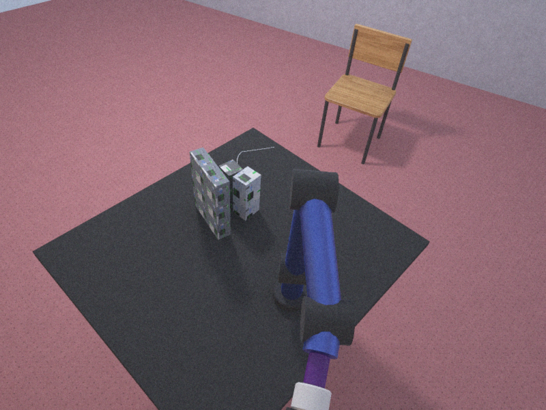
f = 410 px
(1) I want the one farther from the camera, pixel (37, 294) or the box at (211, 193). Format: JSON
Solution: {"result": "pixel (37, 294)"}
(2) Who's closer to the camera, pixel (112, 279) or pixel (461, 333)? Format: JSON
Solution: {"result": "pixel (112, 279)"}
(3) distance camera pixel (325, 254)
I need it in m. Format: JSON
Solution: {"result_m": 0.89}
(4) What's the depth to pixel (446, 388) (m)? Format: JSON
Solution: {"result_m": 2.09}
(5) Estimate how far the box at (211, 193) lies from pixel (325, 254) in the physical scene. I need it in m. Format: JSON
Solution: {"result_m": 0.65}
